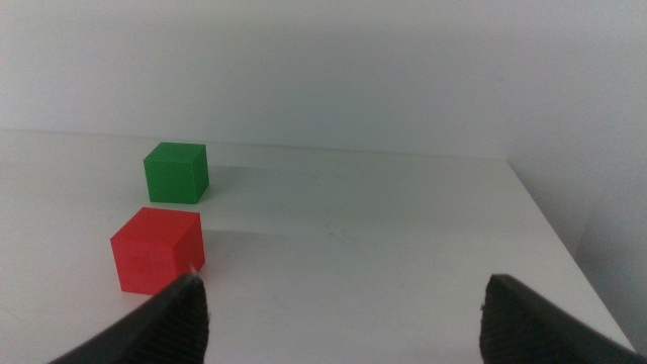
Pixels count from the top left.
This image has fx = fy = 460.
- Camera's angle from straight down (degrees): 64
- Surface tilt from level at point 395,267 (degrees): 0
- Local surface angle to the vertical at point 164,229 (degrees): 89
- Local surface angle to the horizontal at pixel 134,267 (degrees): 89
